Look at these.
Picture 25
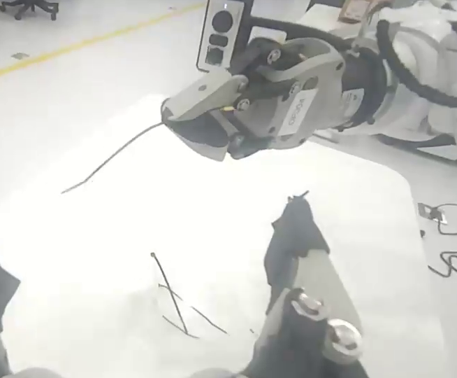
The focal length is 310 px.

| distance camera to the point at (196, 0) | 15.4 feet |
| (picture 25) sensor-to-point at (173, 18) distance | 12.7 feet |
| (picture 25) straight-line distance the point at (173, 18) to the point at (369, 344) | 13.8 feet |
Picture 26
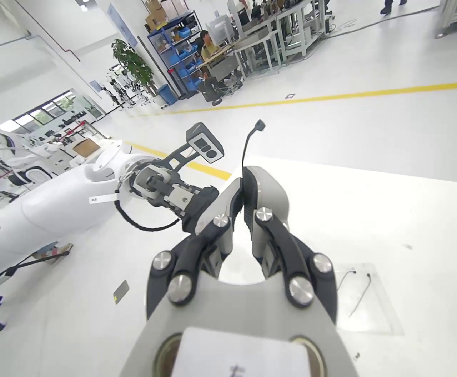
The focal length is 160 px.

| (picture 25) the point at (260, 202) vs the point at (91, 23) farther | The point at (91, 23) |
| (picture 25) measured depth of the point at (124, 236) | 1.4 feet |
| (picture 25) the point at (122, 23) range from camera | 10.9 feet |
